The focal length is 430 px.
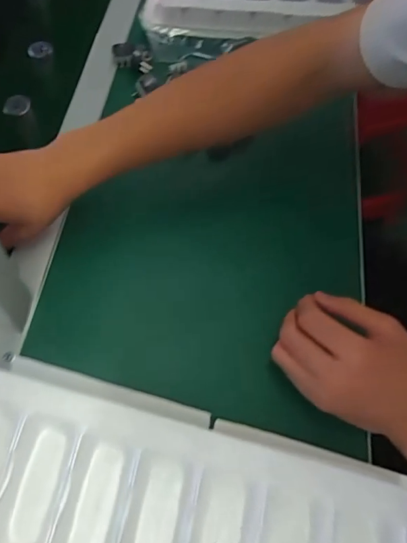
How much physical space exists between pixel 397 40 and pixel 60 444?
1.221 feet

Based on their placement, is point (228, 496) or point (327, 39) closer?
point (228, 496)

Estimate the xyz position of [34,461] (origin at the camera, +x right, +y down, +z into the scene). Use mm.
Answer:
(-131, 143, 309)

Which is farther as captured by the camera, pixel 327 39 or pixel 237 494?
pixel 327 39

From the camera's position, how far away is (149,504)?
30.7 centimetres

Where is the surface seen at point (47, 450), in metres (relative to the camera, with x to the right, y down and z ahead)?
(-0.122, 0.136, 0.312)

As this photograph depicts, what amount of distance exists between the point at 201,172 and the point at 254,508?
335 millimetres

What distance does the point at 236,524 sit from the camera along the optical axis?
30.2 cm

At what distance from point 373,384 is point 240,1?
44.9 cm

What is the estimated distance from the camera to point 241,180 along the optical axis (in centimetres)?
50.8

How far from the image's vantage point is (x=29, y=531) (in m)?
0.29

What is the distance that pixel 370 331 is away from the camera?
0.35 m

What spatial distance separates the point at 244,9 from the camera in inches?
20.38

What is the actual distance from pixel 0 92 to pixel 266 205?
0.45 meters

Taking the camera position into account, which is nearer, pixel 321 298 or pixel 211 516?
pixel 211 516

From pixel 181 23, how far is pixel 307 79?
0.799 ft

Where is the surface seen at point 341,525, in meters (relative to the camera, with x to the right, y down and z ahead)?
(0.085, 0.165, 0.302)

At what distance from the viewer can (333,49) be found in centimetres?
36.6

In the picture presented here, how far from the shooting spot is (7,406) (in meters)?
0.30

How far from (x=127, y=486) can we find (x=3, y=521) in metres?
0.09

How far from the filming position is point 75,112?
0.62 metres
